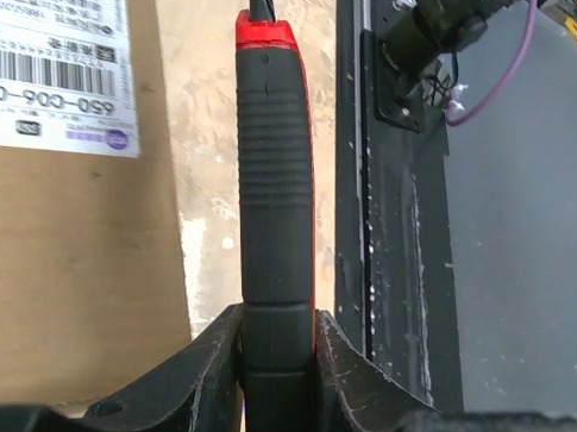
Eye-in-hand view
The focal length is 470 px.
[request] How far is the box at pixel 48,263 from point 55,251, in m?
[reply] Looks like 0.004 m.
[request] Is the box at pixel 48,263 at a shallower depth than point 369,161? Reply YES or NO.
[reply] YES.
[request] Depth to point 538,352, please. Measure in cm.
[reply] Looks like 53.1 cm.
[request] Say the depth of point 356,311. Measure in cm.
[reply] The camera is 43.4 cm from point 356,311.
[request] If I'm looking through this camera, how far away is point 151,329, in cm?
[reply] It's about 15.5 cm away.
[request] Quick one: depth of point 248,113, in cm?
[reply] I'd say 10.1 cm.
